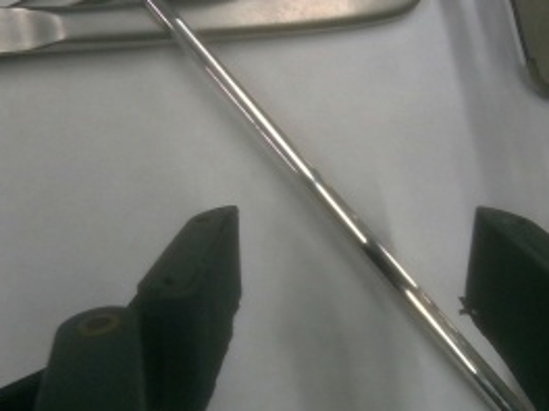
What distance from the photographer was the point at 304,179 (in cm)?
13.4

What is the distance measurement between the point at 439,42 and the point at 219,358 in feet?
0.391

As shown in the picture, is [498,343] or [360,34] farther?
[360,34]

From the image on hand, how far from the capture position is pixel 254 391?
0.126 metres

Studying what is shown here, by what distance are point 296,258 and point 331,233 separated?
0.013 m

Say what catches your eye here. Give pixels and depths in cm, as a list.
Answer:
- thin metal chopstick [321, 189]: 13.4 cm

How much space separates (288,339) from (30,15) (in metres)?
0.112

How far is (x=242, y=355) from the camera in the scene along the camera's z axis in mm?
127

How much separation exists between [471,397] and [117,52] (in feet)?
0.477

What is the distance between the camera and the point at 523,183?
13.9cm

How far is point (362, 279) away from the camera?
0.433ft

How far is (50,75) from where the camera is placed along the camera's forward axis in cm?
13.3

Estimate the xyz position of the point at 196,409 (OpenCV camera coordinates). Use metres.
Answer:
(-0.012, 0.032, 0.072)

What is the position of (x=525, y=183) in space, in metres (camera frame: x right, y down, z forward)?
(0.081, -0.007, 0.139)

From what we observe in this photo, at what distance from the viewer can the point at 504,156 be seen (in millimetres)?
139

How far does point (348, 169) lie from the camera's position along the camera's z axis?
13.6cm
